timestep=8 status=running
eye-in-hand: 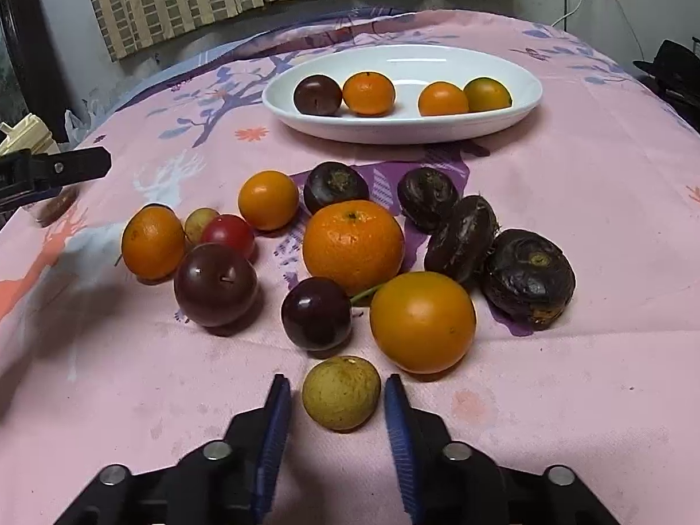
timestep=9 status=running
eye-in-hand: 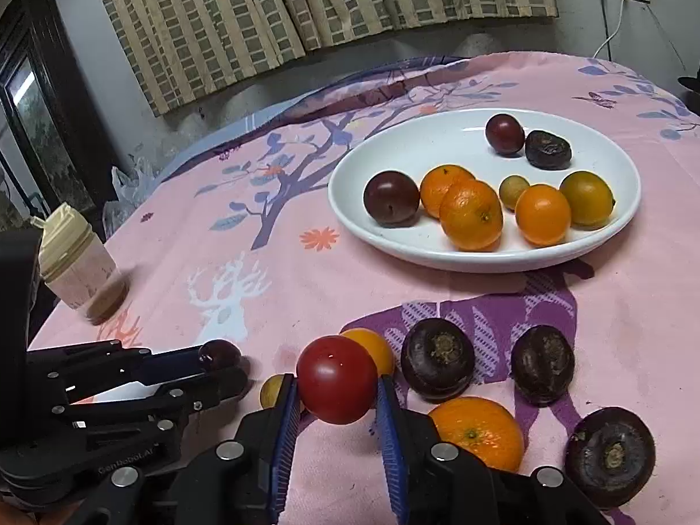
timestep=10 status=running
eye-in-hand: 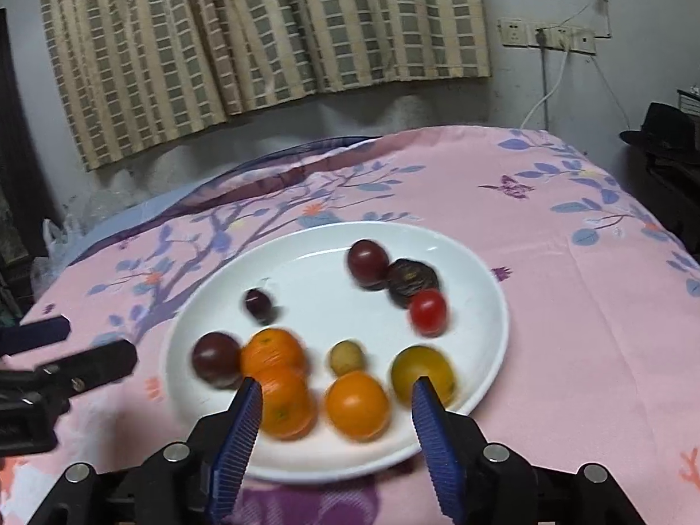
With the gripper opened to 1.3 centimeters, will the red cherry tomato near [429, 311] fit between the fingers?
no
